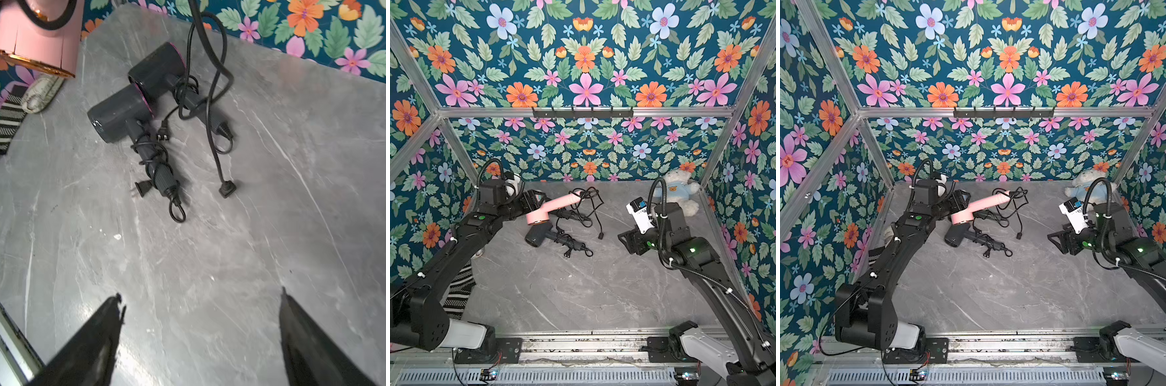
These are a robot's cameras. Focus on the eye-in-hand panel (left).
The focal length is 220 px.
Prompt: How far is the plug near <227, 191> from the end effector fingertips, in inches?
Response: Estimated at 11.8 inches.

